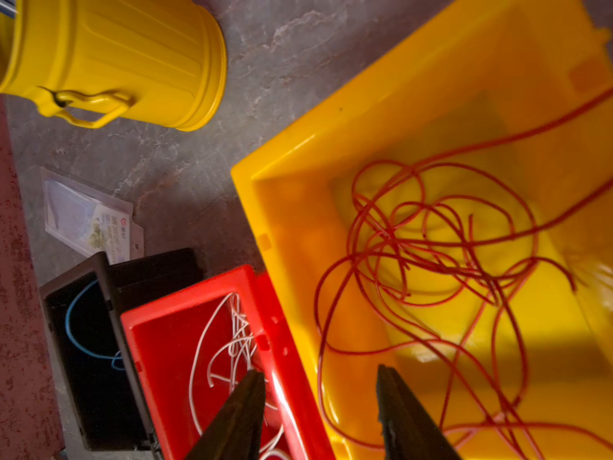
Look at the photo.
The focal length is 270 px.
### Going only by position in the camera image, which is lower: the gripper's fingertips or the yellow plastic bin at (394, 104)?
The gripper's fingertips.

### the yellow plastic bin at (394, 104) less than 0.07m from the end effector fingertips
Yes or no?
No.

